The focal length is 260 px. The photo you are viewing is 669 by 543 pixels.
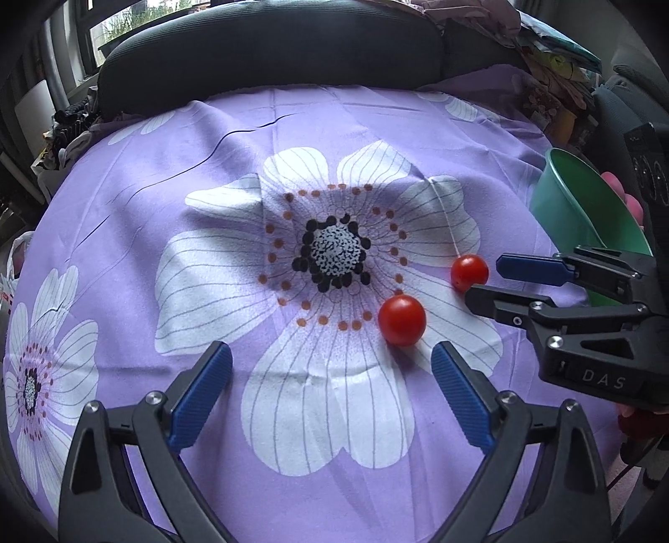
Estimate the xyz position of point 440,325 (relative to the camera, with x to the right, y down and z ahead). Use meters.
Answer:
(0.068, 0.034, 0.154)

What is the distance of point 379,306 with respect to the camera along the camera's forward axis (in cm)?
15.5

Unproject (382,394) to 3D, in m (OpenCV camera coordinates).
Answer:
(0.025, 0.066, 0.127)

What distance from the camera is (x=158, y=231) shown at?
0.144 m

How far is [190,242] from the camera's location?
0.142 m

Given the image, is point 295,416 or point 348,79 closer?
point 295,416

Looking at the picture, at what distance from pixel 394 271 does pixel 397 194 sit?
57 mm

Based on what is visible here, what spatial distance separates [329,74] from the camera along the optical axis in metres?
0.378

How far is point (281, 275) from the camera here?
0.508 feet

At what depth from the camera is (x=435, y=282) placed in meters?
0.168

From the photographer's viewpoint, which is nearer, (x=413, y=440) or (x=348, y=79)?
(x=413, y=440)

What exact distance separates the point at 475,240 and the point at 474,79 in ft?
1.629

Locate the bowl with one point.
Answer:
(573, 209)

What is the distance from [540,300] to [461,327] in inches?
2.54

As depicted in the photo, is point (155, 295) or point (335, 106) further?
point (335, 106)

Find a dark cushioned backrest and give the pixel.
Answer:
(272, 50)

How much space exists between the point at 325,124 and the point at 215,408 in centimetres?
29.2

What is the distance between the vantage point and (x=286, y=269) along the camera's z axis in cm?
15.5

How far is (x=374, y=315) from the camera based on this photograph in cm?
15.3
